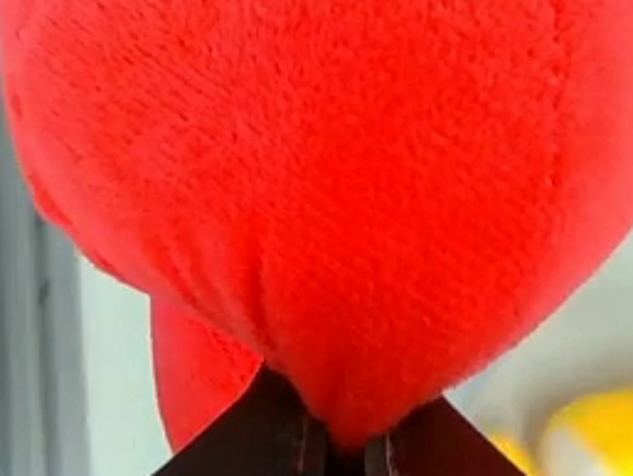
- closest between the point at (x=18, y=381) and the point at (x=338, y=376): the point at (x=338, y=376)
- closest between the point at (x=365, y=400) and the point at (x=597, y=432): the point at (x=365, y=400)
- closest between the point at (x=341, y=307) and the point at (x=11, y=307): the point at (x=341, y=307)
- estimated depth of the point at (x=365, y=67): 3.6 inches
